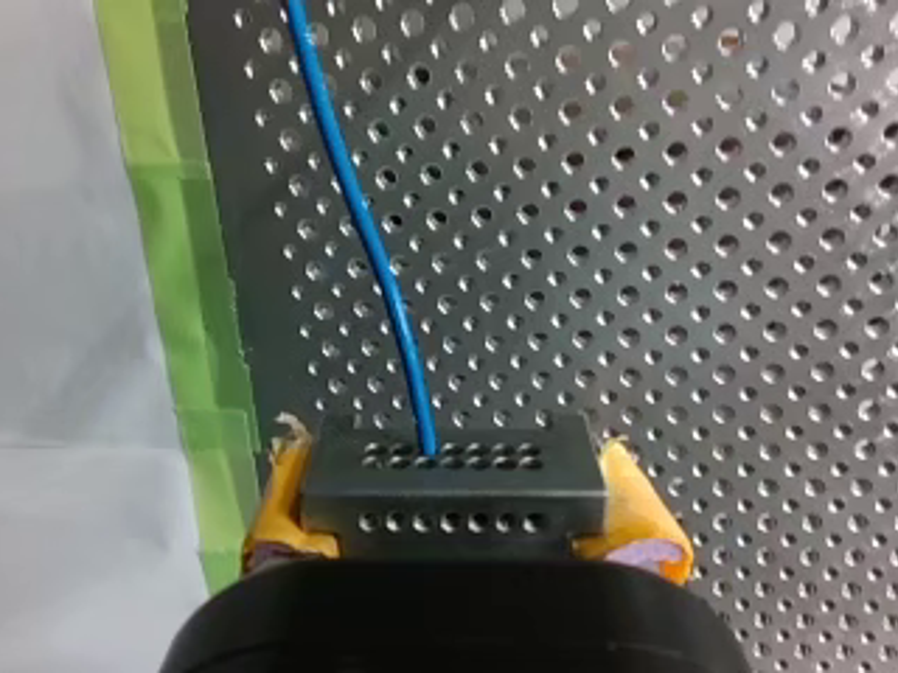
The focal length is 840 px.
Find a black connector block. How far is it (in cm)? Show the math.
Pixel: (456, 492)
Opposite edges: (304, 486), (604, 486)
Span in pixels = 604 - 304 = 300 px
Physical span ~ 4.1 cm
Distance = focal length * physical span / span in pixels = 840 * 4.1 / 300 = 11.5 cm
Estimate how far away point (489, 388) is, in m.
0.40
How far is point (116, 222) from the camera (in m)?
0.40
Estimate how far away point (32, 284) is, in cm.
42.8
